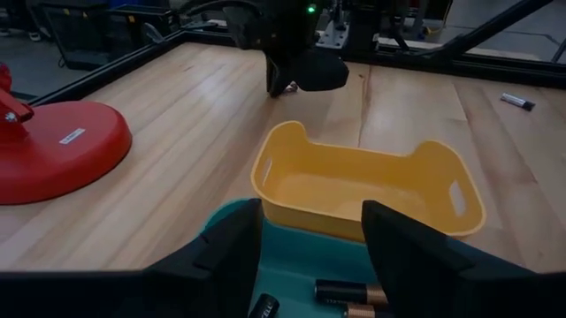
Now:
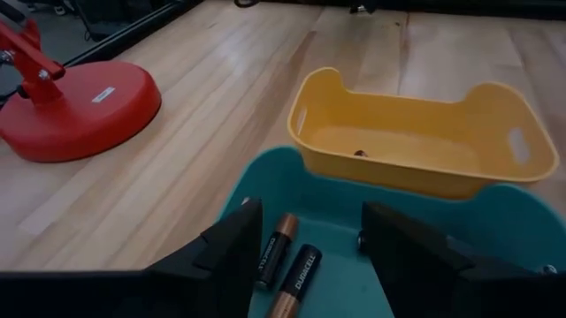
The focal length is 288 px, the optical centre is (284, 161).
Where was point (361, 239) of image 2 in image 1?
[317, 287]
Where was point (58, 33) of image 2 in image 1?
[30, 58]
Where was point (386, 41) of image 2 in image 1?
[350, 91]
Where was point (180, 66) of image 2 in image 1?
[154, 107]
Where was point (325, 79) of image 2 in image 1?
[290, 131]
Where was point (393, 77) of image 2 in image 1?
[355, 126]
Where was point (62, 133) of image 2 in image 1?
[24, 175]
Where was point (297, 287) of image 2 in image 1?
out of view
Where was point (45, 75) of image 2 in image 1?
[12, 117]
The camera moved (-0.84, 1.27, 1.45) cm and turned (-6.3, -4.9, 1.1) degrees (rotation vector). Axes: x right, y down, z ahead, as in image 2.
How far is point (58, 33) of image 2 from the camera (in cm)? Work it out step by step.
Match in image 1: (30, 58)
Lens distortion: small
Corrected for the turn = (30, 58) rotated by (6.3, 4.9, -1.1) degrees = (59, 34)
Parallax in x = 59 - 58 = 1 px, too small to triangulate
Depth ≈ 268.9 cm
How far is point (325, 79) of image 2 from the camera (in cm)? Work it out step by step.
Match in image 1: (290, 131)
Lens distortion: small
Corrected for the turn = (290, 131) rotated by (6.3, 4.9, -1.1) degrees = (314, 98)
Parallax in y = 98 - 79 = 19 px
Pixels from centre = 98 - 161 = -63 px
Depth = (focal length · move down - pixels from centre · move ahead) / parallax = (288 · 1.27 - (-63) · 1.45) / 19 = (365.76 - (-91.35)) / 19 = 457.11 / 19 = 24.1 cm
